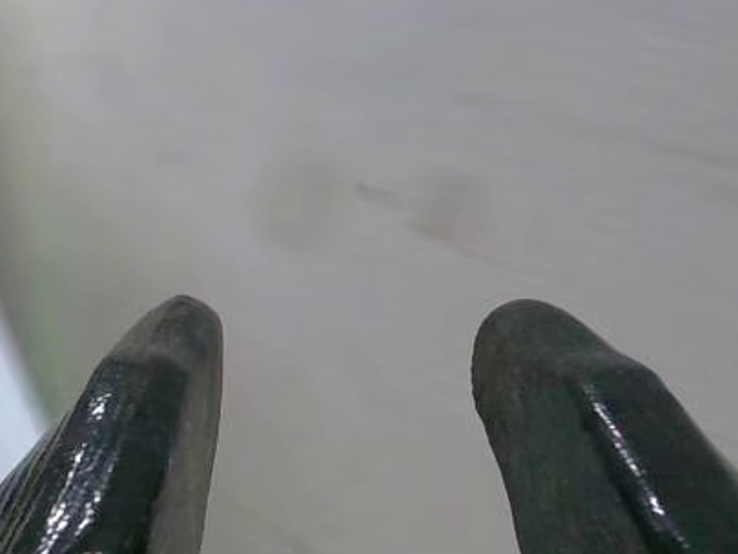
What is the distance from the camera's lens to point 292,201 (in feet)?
1.199

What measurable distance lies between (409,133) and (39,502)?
0.246 metres

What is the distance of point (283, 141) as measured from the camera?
14.58 inches

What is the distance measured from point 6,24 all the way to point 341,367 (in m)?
0.858

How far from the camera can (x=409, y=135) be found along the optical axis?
0.289 meters

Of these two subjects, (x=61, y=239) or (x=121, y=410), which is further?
(x=61, y=239)

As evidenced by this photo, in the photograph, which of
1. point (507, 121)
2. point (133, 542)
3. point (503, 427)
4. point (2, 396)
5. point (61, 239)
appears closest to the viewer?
point (133, 542)

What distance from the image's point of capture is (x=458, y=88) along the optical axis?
0.265 metres

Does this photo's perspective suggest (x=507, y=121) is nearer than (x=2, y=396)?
Yes

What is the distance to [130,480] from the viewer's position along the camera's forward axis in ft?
0.196

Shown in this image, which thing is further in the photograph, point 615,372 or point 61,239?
point 61,239

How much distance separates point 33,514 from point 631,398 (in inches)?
2.15

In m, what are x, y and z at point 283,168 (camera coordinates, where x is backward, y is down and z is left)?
(-0.372, -0.055, 0.044)

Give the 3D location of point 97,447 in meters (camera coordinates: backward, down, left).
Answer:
(-0.062, 0.015, 0.024)

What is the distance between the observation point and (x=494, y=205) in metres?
0.254

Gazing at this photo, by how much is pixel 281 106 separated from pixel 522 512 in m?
0.310

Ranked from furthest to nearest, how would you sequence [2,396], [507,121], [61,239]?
1. [61,239]
2. [2,396]
3. [507,121]

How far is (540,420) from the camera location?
0.269 ft

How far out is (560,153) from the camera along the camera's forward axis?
23.0cm

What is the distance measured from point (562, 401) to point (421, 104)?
0.723 ft

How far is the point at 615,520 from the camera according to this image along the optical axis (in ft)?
0.214

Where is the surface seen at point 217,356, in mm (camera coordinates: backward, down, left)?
(-97, 11, 20)
